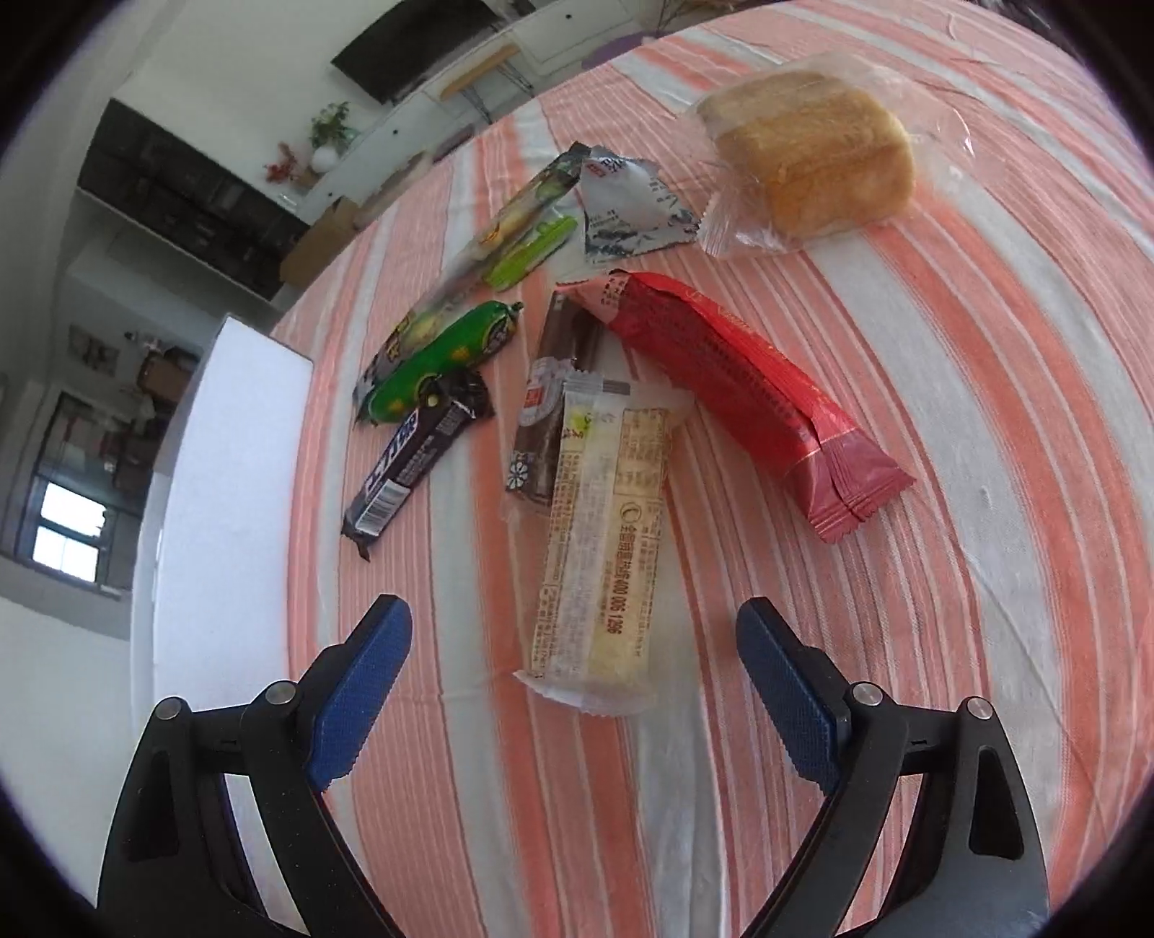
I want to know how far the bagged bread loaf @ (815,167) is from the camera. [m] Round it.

Depth: 0.10 m.

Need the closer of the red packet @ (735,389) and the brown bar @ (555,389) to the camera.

Closer: the red packet

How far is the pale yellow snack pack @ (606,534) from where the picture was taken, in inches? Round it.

Close to 5 in.

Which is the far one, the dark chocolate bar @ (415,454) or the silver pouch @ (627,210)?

Probably the dark chocolate bar.

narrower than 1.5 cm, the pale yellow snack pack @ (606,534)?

No.

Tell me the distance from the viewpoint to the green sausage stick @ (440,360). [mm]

The depth is 198 mm.

